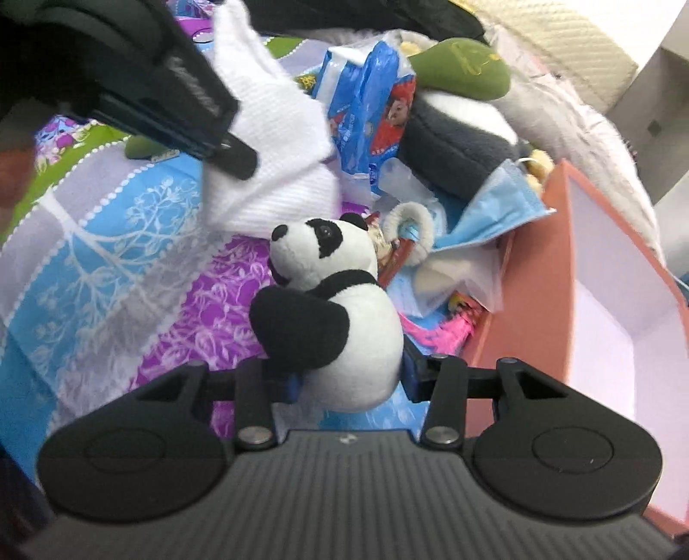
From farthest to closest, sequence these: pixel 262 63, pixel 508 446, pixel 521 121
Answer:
pixel 521 121
pixel 262 63
pixel 508 446

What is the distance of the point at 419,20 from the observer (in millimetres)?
480

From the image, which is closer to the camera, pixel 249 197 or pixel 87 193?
pixel 249 197

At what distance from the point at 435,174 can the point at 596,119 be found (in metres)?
1.063

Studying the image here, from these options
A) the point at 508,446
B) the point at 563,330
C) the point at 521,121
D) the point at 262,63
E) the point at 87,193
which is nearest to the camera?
the point at 508,446

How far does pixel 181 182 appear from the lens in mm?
251

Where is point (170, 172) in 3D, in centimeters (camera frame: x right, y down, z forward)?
(-16.6, -8.7, 25.3)

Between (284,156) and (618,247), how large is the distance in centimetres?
41.6

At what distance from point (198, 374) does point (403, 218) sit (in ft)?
0.840

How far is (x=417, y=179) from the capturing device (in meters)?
0.319

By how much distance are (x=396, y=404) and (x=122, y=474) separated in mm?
189

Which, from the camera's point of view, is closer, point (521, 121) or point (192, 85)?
point (192, 85)

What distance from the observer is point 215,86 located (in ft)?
0.297

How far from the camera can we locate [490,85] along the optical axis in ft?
0.988

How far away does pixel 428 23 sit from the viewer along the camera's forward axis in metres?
0.485

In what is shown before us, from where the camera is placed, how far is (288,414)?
17.8 cm

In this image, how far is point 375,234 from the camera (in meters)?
0.255

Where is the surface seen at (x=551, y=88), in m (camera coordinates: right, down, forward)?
(0.656, -0.578, 0.767)

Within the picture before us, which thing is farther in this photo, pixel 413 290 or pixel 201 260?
pixel 413 290

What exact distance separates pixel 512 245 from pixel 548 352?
181 mm

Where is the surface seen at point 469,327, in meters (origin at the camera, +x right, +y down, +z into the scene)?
(0.096, 0.049, 0.242)

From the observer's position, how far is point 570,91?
85.9 cm

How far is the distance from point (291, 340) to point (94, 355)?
16.4 centimetres
